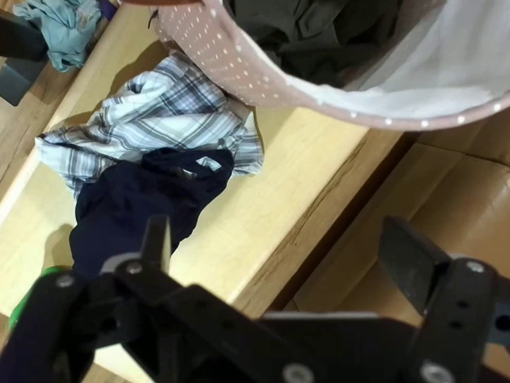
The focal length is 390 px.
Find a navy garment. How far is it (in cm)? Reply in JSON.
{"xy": [144, 189], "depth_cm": 59.6}
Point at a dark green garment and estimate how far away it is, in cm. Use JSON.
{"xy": [319, 36], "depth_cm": 50.3}
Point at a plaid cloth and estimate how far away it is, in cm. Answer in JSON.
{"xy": [170, 110], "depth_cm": 60.2}
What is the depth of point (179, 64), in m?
0.589
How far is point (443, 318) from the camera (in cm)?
8.7
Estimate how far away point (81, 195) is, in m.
0.685
